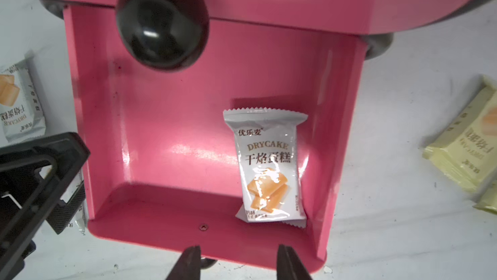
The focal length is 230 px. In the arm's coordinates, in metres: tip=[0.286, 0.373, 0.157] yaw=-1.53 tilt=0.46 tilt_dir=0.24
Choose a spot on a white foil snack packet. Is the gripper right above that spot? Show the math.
White foil snack packet: at (263, 128)
Spot straight below the gripper: (252, 203)
Gap right in the image: about 0.008 m
Gap up in the image: about 0.052 m
Image right, in the arm's axes = (cos(yaw), sin(yaw)) = (cos(-1.53), sin(-1.53)) = (0.041, -0.999)
Image up, in the arm's axes = (-sin(yaw), cos(yaw)) = (0.999, 0.041)
Move = gap right * image right + gap up * image up = 0.008 * (0.041, -0.999) + 0.052 * (0.999, 0.041) = (0.052, -0.006) m
Goal = tip + move = (0.286, 0.373) + (0.052, -0.006) = (0.338, 0.367) m
Length of the move = sqrt(0.052^2 + (-0.006)^2) = 0.052 m
Lined up (within 0.02 m)? 0.052 >= 0.02, so no
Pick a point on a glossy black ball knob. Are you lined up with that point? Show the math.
Glossy black ball knob: at (160, 10)
Spot straight below the gripper: (252, 203)
Gap right in the image: about -0.024 m
Gap up in the image: about 0.086 m
Image right, in the arm's axes = (cos(yaw), sin(yaw)) = (cos(-1.53), sin(-1.53)) = (0.041, -0.999)
Image up, in the arm's axes = (-sin(yaw), cos(yaw)) = (0.999, 0.041)
Move = gap right * image right + gap up * image up = -0.024 * (0.041, -0.999) + 0.086 * (0.999, 0.041) = (0.085, 0.028) m
Goal = tip + move = (0.286, 0.373) + (0.085, 0.028) = (0.371, 0.401) m
Length of the move = sqrt(0.085^2 + 0.028^2) = 0.089 m
Lined up (within 0.02 m)? 0.089 >= 0.02, so no
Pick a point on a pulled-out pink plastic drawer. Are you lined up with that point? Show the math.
Pulled-out pink plastic drawer: at (163, 178)
Spot straight below the gripper: (252, 203)
Gap right in the image: about -0.078 m
Gap up in the image: about 0.011 m
Image right, in the arm's axes = (cos(yaw), sin(yaw)) = (cos(-1.53), sin(-1.53)) = (0.041, -0.999)
Image up, in the arm's axes = (-sin(yaw), cos(yaw)) = (0.999, 0.041)
Move = gap right * image right + gap up * image up = -0.078 * (0.041, -0.999) + 0.011 * (0.999, 0.041) = (0.008, 0.078) m
Goal = tip + move = (0.286, 0.373) + (0.008, 0.078) = (0.294, 0.451) m
Length of the move = sqrt(0.008^2 + 0.078^2) = 0.078 m
Lined up (within 0.02 m)? 0.078 >= 0.02, so no
